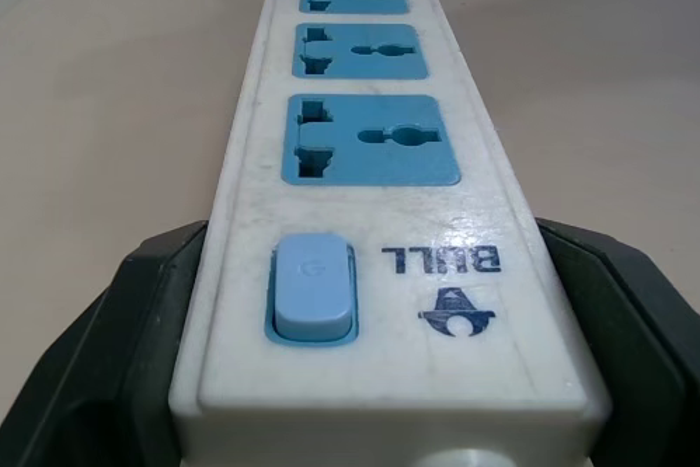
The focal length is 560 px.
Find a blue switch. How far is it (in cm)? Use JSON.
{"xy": [316, 306], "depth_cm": 7.4}
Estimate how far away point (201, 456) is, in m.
0.071
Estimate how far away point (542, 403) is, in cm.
6.6
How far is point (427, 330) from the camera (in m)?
0.074
